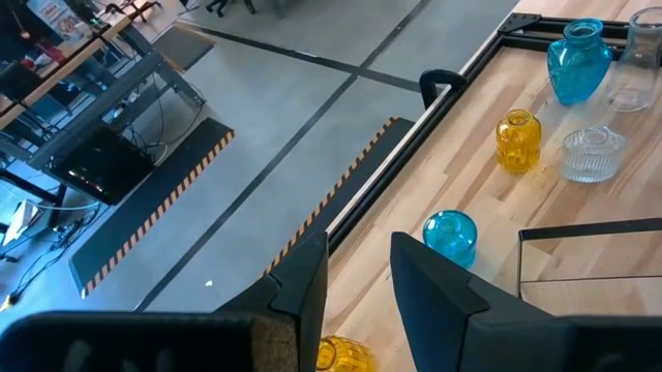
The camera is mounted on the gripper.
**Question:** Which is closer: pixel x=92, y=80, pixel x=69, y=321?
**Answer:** pixel x=69, y=321

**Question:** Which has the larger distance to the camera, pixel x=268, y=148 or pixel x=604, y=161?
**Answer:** pixel x=268, y=148

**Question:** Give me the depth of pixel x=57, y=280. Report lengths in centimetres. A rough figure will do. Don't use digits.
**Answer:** two hundred thirty-nine centimetres

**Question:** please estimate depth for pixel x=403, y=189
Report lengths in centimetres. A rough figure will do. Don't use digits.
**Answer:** sixty-one centimetres

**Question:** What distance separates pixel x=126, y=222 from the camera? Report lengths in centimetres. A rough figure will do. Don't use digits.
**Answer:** two hundred forty-four centimetres

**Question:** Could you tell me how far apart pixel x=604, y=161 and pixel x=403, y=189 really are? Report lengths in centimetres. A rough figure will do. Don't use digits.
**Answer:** twenty-nine centimetres

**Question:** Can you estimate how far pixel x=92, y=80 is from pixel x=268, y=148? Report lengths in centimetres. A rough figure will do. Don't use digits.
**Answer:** one hundred ninety-two centimetres

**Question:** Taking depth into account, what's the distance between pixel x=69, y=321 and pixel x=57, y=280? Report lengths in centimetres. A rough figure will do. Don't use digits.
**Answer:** three hundred thirteen centimetres

